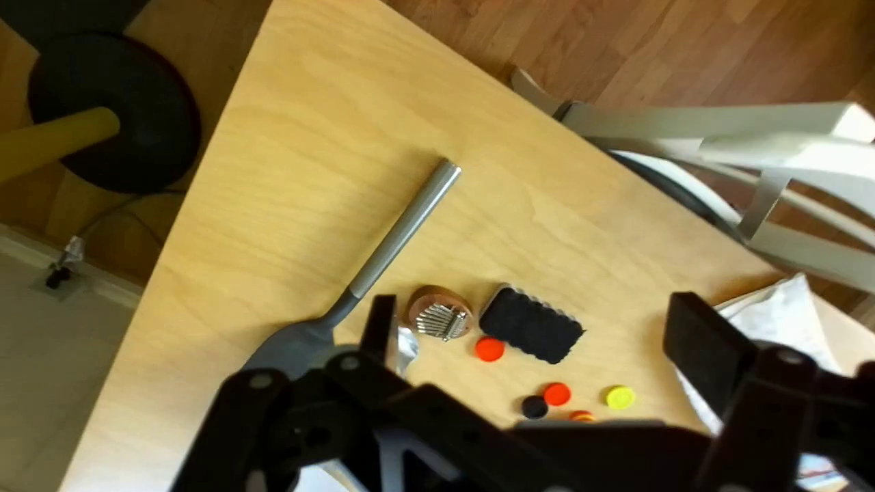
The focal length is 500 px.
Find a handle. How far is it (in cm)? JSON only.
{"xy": [448, 171], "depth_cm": 45.1}
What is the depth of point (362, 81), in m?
0.427
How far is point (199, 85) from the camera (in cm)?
112.8
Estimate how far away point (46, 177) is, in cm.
123.9
